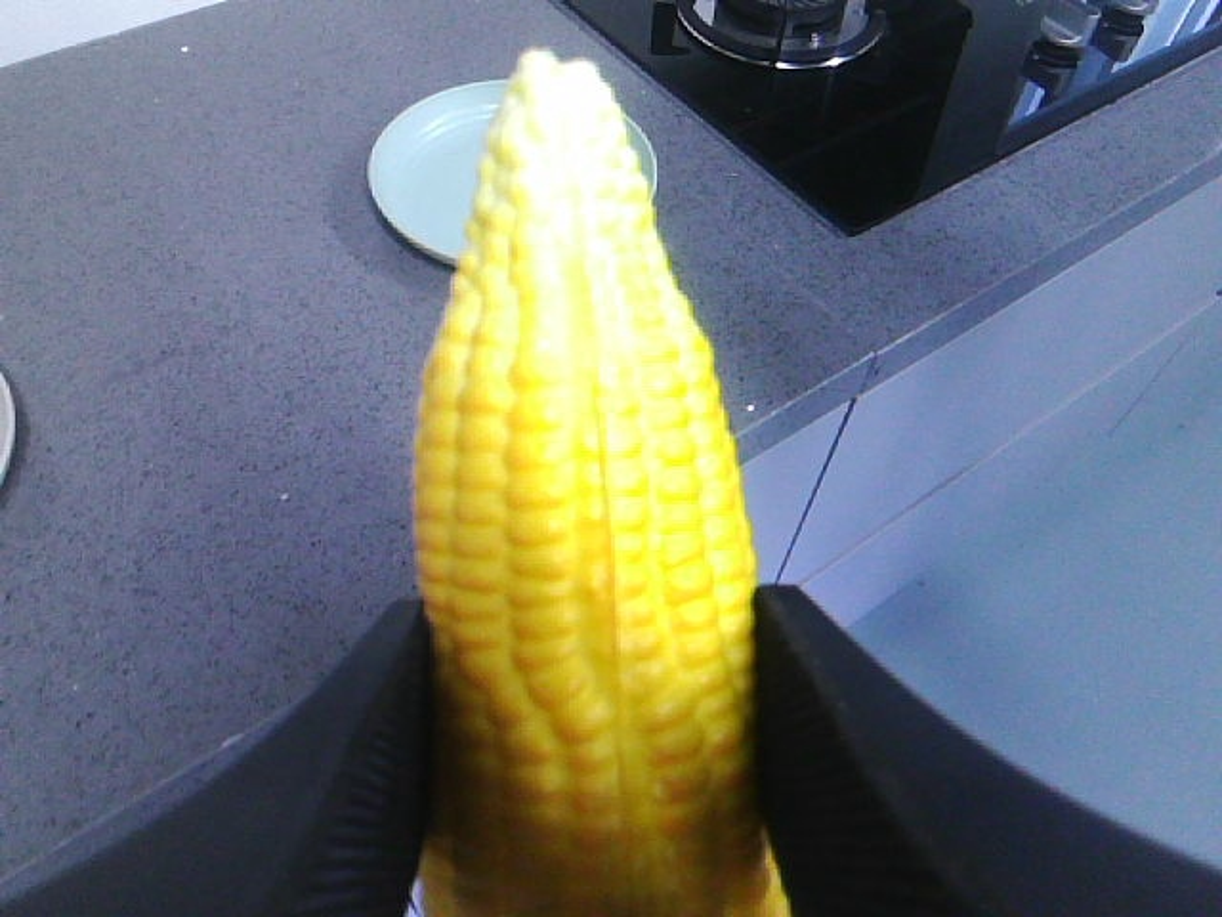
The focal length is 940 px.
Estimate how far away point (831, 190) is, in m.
0.707
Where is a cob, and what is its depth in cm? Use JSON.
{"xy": [587, 558], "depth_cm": 9.7}
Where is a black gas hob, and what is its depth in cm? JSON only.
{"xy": [871, 104], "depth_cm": 77.5}
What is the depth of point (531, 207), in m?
0.102
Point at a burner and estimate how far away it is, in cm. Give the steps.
Location: (770, 33)
Edge pixels: (694, 34), (881, 34)
Apparent size = 881 - 694 = 187 px
True size ≈ 16.2 cm
Distance from the camera = focal length × true size / apparent size = 940 × 16.2 / 187 = 81.4 cm
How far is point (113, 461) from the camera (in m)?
0.536
